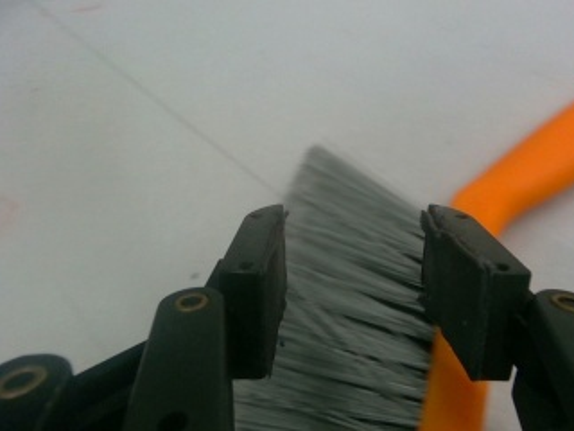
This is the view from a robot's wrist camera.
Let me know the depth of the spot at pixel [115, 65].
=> 228mm
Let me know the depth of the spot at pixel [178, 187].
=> 183mm
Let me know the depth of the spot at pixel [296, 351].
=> 124mm
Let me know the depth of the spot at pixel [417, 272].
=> 129mm
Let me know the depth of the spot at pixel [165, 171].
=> 188mm
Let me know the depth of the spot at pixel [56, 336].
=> 169mm
